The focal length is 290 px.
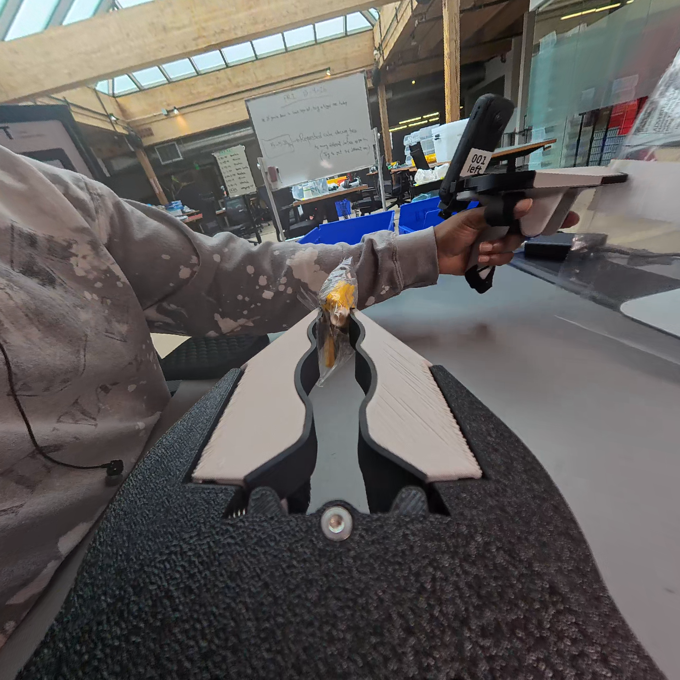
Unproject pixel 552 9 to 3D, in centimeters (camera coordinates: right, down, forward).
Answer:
(301.7, -469.8, 405.4)

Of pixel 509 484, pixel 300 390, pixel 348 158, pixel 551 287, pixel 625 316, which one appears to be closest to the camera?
pixel 509 484

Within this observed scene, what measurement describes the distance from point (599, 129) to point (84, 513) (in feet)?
20.28

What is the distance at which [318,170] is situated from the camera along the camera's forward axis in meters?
2.32

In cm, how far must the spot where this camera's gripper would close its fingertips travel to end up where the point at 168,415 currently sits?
31.9

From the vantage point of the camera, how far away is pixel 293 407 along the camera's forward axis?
80 millimetres

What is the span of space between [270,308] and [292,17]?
5.86 metres

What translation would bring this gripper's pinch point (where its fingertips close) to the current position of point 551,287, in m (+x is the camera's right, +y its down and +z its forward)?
(0.320, -0.064, 0.278)

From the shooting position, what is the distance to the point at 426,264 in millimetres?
372

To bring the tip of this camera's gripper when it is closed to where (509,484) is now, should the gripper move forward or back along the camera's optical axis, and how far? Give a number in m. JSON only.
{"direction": "back", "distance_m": 0.091}

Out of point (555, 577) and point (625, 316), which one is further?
point (625, 316)

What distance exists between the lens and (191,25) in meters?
4.03

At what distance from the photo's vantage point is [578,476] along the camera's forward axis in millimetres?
196

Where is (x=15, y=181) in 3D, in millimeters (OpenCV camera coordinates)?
(-303, -147, 266)

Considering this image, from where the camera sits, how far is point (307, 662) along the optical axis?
38mm

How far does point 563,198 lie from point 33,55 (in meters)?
7.02

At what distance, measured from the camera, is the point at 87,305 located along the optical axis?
0.29 m

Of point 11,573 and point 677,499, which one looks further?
point 11,573

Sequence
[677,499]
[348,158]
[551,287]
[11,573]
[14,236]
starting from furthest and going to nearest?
[348,158], [551,287], [14,236], [11,573], [677,499]

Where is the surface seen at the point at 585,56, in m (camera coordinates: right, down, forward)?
(3.257, -3.761, 3.789)

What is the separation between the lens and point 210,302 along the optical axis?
0.40m

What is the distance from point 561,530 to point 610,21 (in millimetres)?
6016

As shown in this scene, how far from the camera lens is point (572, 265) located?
0.33 meters

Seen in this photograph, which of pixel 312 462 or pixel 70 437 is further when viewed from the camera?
pixel 70 437

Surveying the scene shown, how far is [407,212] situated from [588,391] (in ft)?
2.24

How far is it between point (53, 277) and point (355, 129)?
2.53 m

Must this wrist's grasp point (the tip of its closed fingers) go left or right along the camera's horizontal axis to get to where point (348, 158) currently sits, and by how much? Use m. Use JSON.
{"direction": "right", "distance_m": 0.070}
